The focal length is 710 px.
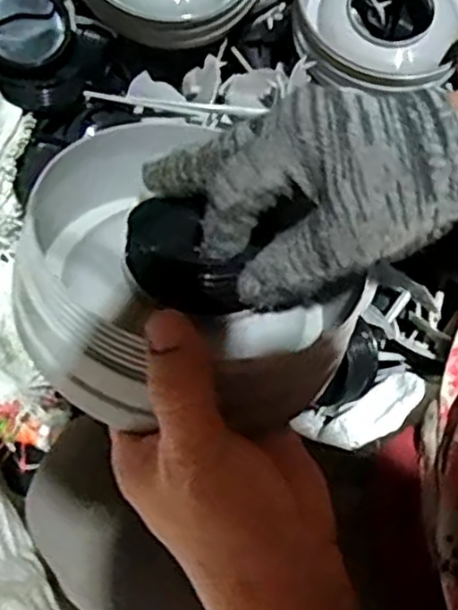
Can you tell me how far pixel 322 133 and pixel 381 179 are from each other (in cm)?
2.9

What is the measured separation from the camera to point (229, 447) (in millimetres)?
268

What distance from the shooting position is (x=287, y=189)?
0.921ft

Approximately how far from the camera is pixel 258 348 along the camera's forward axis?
0.33 metres

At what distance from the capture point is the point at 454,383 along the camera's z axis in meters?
0.47

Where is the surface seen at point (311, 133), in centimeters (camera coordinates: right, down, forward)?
(3.2, -6.6, 26.3)

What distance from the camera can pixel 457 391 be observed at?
1.535ft

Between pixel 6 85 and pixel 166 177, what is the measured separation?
31.0 cm

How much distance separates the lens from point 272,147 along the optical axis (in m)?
0.27

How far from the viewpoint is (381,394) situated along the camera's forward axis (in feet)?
1.74

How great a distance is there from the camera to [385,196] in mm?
265

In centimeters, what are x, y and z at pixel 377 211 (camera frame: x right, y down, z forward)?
(5.8, -3.7, 26.6)

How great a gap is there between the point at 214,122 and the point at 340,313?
27.7 centimetres

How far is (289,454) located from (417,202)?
0.12 metres

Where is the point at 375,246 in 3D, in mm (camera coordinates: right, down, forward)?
(58, -24, 271)

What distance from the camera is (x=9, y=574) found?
38.7 cm
